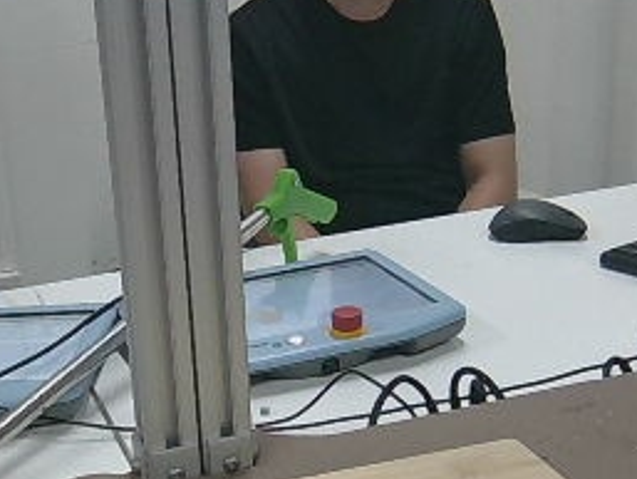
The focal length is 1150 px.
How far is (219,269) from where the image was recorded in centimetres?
60.5

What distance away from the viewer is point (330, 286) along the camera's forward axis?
1.164 meters

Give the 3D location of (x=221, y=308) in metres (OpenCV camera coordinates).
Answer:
(-0.051, 0.037, 0.611)

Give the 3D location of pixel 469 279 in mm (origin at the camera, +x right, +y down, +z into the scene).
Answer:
(159, 44, 1259)

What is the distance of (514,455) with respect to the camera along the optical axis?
62.9 cm

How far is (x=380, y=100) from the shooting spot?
1.802 m

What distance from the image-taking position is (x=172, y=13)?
1.846ft

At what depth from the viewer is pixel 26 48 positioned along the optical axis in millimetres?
2427

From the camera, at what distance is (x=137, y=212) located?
0.580m

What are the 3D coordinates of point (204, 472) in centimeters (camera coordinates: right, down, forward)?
(-6.3, 12.9, 63.0)

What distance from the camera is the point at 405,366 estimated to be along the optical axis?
1045 millimetres

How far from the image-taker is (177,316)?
23.66 inches
